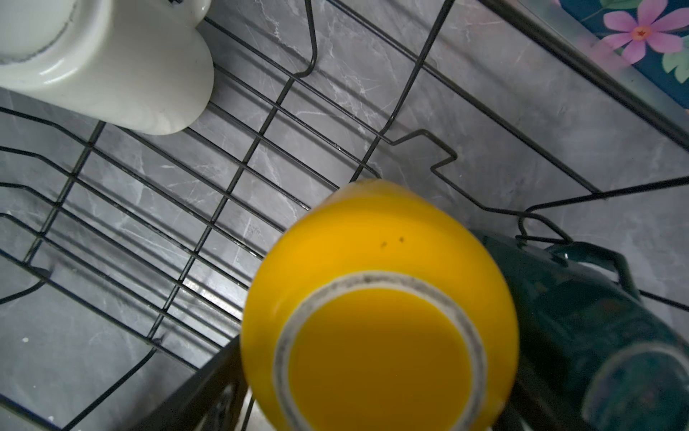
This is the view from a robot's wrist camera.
The sideways direction that takes the gripper away from the dark green mug at (x=606, y=353) is left.
In the camera's frame, moving the white mug at (x=116, y=60) to where the dark green mug at (x=606, y=353) is takes 20.0cm to the right, 11.2cm down and 3.5cm back.
